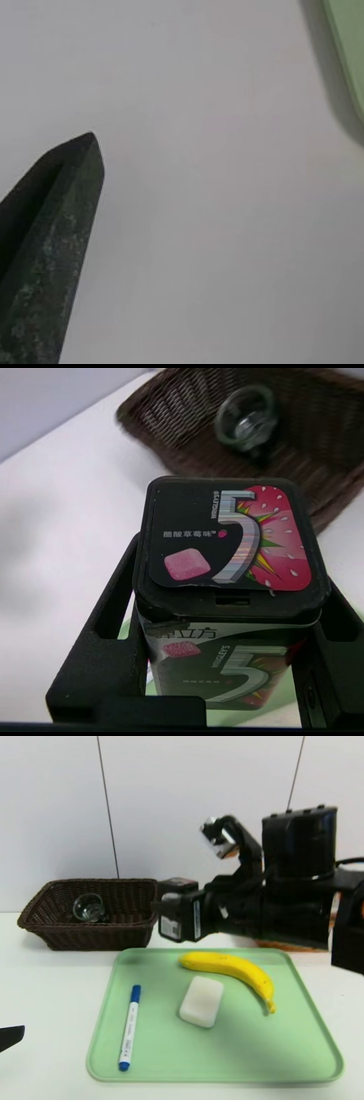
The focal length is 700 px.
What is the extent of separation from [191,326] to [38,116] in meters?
0.102

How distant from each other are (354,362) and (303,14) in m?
0.148

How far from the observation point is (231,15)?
298 mm

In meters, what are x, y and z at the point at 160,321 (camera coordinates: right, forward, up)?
(-0.007, 0.276, -0.054)

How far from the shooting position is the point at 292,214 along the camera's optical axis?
28.5 centimetres

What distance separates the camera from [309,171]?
288 mm

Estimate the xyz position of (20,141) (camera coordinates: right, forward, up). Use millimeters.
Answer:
(-61, 286, 16)

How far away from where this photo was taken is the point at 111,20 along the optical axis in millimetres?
296

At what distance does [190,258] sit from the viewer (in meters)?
0.280

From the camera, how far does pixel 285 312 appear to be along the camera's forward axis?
278 mm

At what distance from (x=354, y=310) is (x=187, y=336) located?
68 mm

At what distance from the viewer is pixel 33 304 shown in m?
0.096

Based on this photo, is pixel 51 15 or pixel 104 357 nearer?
pixel 104 357

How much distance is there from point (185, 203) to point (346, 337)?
8.5 cm

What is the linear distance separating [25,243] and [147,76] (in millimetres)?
201

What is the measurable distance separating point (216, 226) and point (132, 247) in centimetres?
3.4

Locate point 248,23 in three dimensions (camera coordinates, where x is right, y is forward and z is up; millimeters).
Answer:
(29, 298, 67)

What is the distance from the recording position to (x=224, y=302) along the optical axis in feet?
0.911

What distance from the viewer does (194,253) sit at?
0.920 ft
